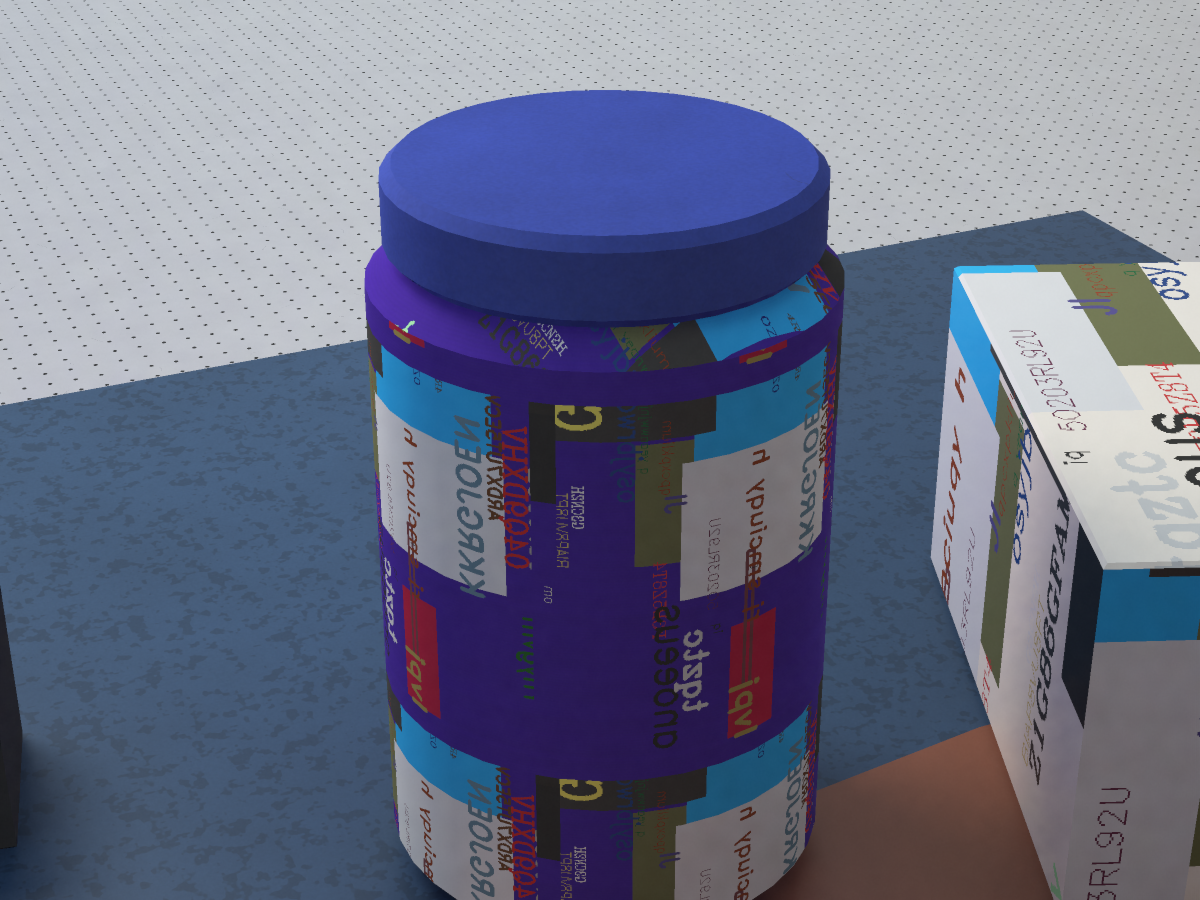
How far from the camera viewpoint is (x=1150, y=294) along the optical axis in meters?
0.45

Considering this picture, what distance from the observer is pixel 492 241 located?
0.32 m

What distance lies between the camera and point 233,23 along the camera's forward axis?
3737mm

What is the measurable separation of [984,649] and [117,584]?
0.20 metres

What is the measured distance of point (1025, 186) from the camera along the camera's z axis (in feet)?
9.88

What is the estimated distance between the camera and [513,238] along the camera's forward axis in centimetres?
32.0

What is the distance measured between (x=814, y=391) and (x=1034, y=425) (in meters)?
0.07

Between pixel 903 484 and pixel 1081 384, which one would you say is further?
pixel 903 484

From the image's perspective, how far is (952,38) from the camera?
3.65 metres

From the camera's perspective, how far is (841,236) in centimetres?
284.5

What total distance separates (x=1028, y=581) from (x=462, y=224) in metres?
0.14

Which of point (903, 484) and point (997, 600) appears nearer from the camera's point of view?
point (997, 600)

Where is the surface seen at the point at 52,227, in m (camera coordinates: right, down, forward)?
(-0.737, -0.299, 2.879)

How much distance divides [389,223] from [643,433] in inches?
2.11

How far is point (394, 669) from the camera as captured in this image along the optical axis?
377 millimetres

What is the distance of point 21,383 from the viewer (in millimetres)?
2448

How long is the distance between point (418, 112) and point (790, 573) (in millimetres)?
3015

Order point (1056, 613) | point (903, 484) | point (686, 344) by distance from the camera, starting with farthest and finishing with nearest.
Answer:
point (903, 484) > point (1056, 613) > point (686, 344)

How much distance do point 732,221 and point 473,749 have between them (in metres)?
0.10

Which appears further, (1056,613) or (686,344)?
(1056,613)

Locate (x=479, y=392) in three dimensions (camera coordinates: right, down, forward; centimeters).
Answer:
(-1.9, -0.9, 33.0)

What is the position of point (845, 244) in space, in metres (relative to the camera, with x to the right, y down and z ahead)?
(0.324, -0.271, 2.820)

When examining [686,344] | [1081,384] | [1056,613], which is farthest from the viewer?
[1081,384]
